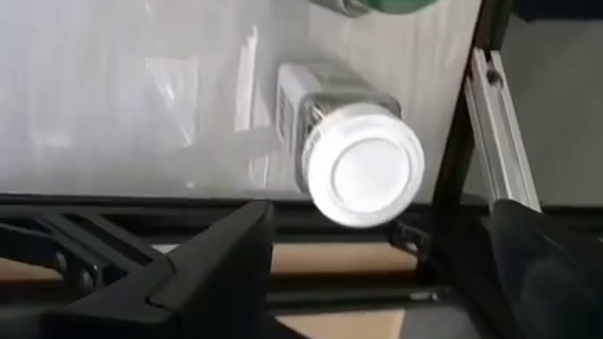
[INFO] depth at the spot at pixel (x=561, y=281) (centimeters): 8
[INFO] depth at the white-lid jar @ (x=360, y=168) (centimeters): 16
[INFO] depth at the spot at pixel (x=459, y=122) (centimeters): 29
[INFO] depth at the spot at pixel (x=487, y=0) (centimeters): 26
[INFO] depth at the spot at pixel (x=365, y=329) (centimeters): 32
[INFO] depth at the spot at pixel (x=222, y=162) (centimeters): 27
